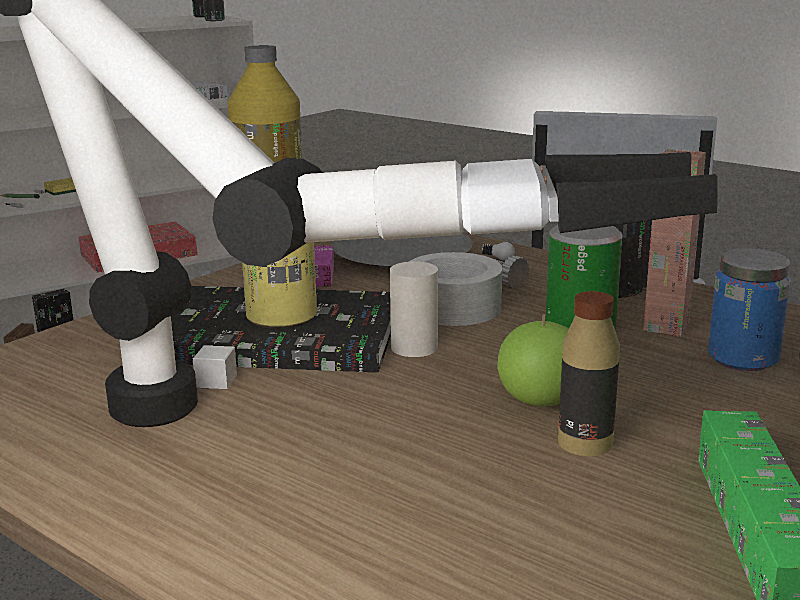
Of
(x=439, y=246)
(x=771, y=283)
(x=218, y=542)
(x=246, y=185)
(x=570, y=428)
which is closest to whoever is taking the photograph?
(x=246, y=185)

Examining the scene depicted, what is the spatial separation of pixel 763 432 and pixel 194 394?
478 mm

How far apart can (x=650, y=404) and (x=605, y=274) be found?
0.533 feet

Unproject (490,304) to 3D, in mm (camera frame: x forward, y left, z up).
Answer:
(1081, -98, -5)

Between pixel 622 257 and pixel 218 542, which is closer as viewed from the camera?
pixel 218 542

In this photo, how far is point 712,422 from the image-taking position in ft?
2.50

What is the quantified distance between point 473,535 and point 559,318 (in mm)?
371

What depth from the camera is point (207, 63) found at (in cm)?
282.7

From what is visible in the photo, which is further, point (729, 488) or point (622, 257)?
point (622, 257)

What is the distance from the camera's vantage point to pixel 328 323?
1.03 meters

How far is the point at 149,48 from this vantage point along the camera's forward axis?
72.7 centimetres

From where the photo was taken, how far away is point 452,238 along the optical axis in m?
1.32

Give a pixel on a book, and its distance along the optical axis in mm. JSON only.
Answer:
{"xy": [309, 345], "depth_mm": 975}

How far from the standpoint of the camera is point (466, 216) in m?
0.62

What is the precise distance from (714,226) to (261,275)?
12.275ft

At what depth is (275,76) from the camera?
37.25 inches

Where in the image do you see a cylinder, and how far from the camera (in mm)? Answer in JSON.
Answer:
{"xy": [414, 308], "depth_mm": 978}

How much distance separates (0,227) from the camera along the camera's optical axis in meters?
2.67

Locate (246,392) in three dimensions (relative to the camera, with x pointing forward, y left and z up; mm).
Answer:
(927, 143, -86)
